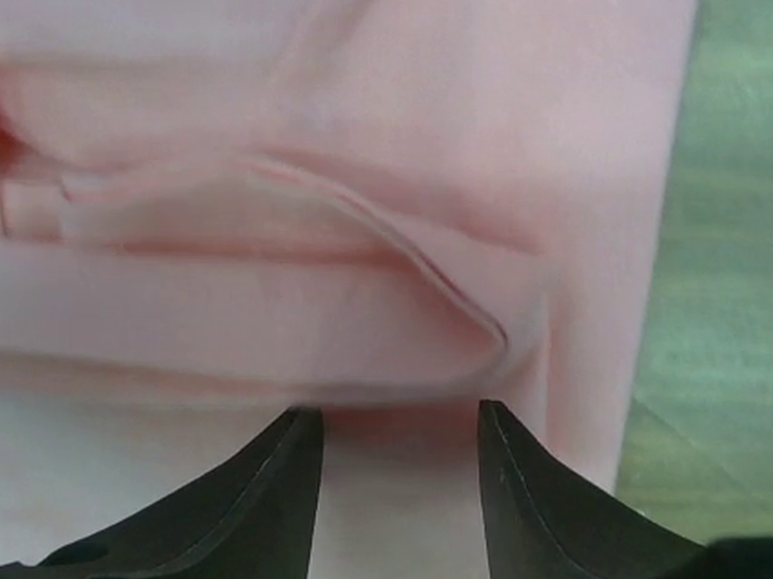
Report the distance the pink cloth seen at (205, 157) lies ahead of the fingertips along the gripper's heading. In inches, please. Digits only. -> 1.4
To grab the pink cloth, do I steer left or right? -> left
